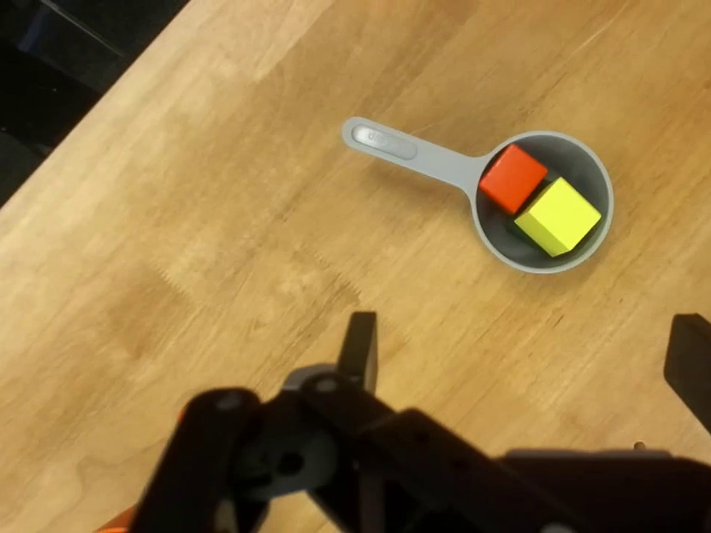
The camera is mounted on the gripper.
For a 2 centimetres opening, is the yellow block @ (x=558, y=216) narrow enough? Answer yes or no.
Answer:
no
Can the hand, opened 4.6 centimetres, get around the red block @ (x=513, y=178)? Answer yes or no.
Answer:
yes
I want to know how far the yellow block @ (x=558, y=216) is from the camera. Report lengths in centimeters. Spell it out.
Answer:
thirty-two centimetres
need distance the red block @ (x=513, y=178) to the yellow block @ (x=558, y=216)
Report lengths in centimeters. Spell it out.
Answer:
three centimetres
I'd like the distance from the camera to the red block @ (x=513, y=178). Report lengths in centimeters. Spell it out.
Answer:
thirty-two centimetres
